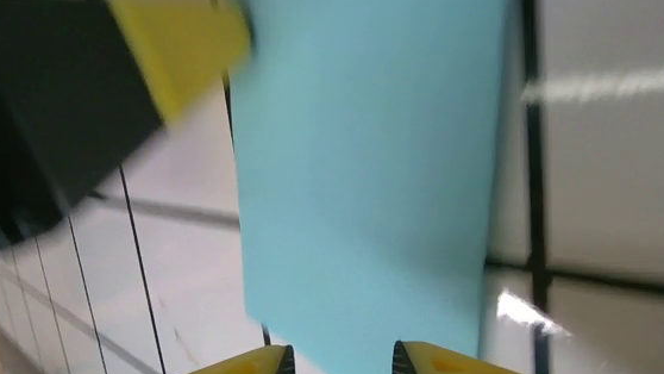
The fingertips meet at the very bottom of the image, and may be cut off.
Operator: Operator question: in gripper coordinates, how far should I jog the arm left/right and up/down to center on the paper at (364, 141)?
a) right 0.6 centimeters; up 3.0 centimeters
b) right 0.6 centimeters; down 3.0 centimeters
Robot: a)
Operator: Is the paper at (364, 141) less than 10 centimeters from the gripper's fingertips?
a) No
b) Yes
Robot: b)
